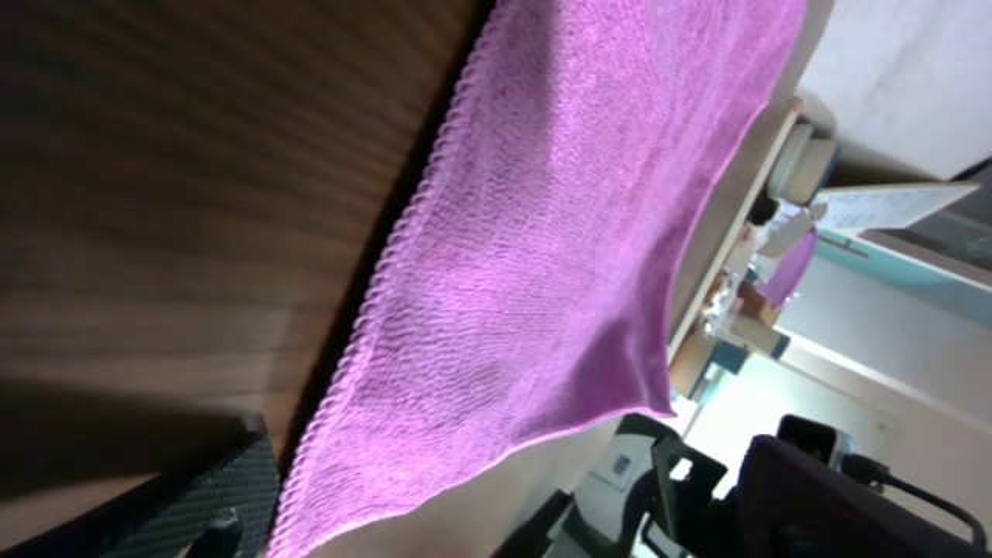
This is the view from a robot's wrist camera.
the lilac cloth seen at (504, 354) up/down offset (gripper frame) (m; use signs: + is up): -0.03
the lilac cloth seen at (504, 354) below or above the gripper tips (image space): above
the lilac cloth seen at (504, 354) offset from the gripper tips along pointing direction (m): 0.08
